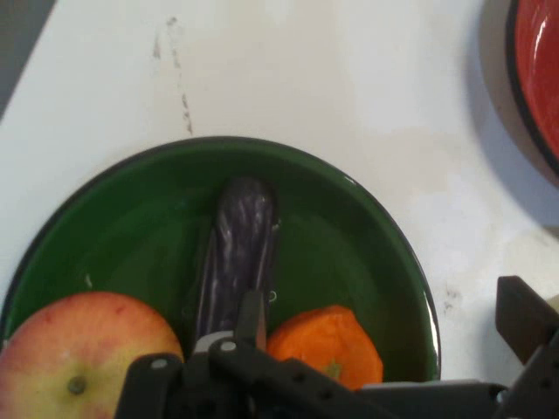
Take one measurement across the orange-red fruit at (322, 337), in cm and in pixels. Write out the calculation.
True size ≈ 5.1 cm
Opposite edges: (285, 322), (382, 362)
Size in the image = √((382 − 285)² + (362 − 322)²) = 105 px
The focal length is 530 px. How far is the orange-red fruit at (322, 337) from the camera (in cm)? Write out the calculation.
Distance from the camera = focal length × true size ÷ size in the image = 530 × 5.1 ÷ 105 = 25.7 cm
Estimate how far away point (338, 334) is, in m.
0.250
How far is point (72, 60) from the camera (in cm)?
33.1
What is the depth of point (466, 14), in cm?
35.4
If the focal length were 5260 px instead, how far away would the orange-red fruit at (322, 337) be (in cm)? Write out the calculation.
Distance from the camera = focal length × true size ÷ size in the image = 5260 × 5.1 ÷ 105 = 255.5 cm
